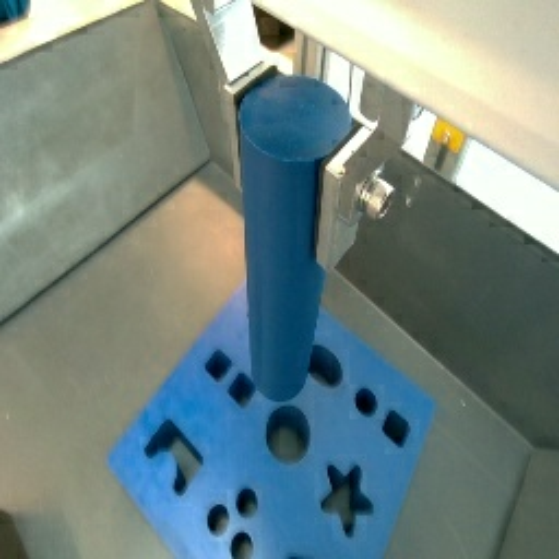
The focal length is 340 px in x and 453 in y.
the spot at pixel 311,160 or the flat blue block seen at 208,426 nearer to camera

The spot at pixel 311,160

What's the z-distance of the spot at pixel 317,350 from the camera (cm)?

37 centimetres

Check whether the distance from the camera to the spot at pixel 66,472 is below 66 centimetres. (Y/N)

Y

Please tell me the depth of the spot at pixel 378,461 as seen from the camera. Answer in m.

0.31 metres

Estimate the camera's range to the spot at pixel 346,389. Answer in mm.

343 millimetres

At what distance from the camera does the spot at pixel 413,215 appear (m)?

0.36 metres

